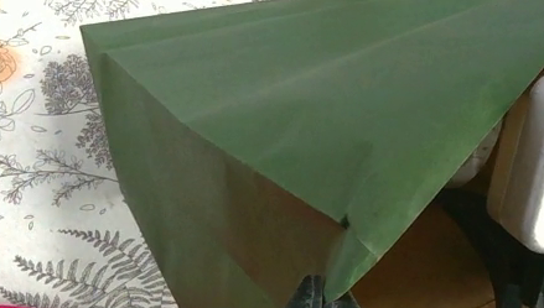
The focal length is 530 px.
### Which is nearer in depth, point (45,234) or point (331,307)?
point (331,307)

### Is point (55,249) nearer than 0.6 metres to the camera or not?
yes

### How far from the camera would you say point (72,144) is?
approx. 0.366 metres

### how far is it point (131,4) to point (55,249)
approx. 0.188 metres

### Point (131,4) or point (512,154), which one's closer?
point (512,154)

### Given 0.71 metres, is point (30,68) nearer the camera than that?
yes

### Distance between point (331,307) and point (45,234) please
approx. 0.274 metres

